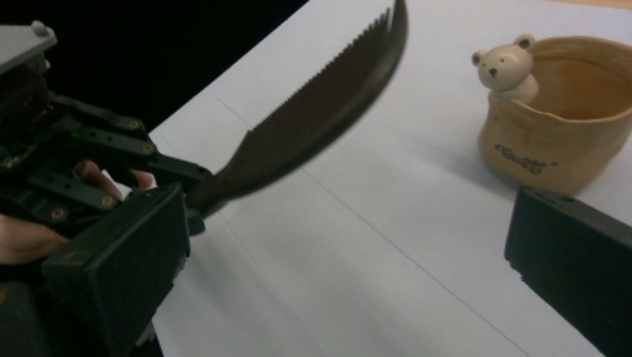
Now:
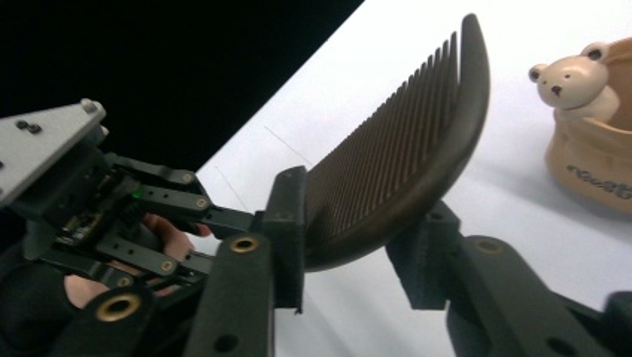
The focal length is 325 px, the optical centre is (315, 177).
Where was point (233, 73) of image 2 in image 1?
[183, 45]
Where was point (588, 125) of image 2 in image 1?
[514, 106]
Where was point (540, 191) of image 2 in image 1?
[471, 169]
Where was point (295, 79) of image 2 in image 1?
[252, 54]
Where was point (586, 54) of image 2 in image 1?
[518, 43]
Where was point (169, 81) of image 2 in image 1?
[109, 43]
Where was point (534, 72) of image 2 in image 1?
[476, 56]
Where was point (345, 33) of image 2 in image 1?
[305, 14]
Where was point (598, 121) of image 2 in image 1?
[522, 102]
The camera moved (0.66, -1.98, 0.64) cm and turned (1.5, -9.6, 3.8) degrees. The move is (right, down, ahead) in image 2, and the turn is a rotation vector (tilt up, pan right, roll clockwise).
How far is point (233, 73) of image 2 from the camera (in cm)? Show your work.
Match in image 1: (183, 45)
Lens distortion: small
Without the rotation = (183, 45) rotated by (-1.5, 9.6, -3.8) degrees = (236, 68)
Shift in y = 68 - 73 = -5 px, too small to triangulate
Depth ≈ 104.6 cm
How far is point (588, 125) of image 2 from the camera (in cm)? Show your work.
Match in image 1: (514, 106)
Lens distortion: small
Without the rotation = (514, 106) rotated by (-1.5, 9.6, -3.8) degrees = (591, 90)
Shift in y = 90 - 125 = -35 px
Pixels from centre = 90 - 177 = -87 px
Depth = (focal length · move down - pixels from centre · move ahead) / shift = (325 · (-1.98) - (-87) · 0.64) / (-35) = (-643.5 - (-55.68)) / (-35) = -587.82 / (-35) = 16.8 cm
